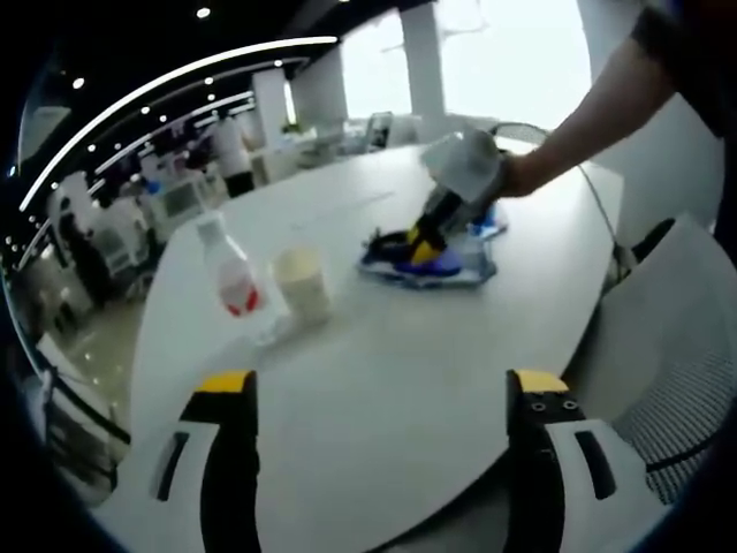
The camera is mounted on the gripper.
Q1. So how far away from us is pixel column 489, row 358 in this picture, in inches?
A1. 9.5

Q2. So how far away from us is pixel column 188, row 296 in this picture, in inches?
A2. 15.3

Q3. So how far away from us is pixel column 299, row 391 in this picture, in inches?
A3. 9.3

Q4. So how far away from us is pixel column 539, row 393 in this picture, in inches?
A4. 3.0

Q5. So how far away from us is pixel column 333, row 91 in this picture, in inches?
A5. 148.3

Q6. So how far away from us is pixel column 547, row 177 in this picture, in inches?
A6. 8.4

